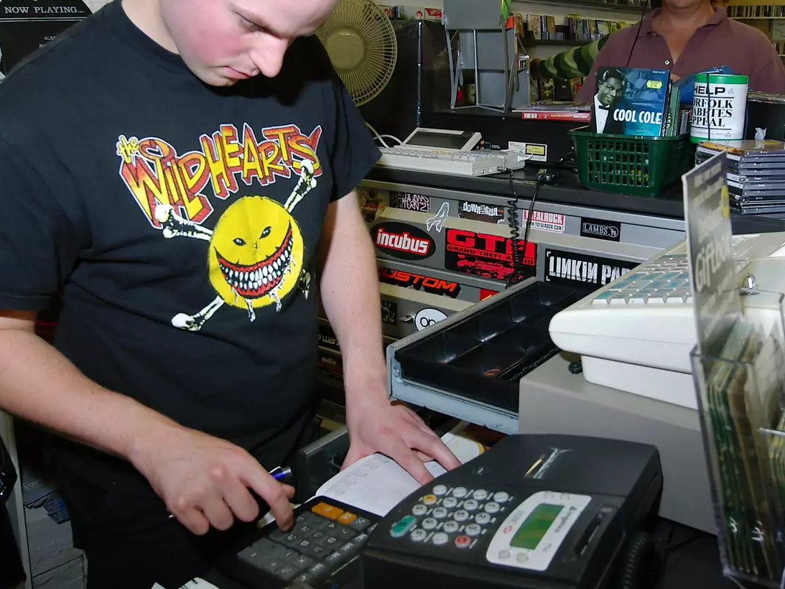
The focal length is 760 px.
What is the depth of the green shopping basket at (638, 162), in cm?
146.4
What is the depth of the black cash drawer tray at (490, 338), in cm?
112.6
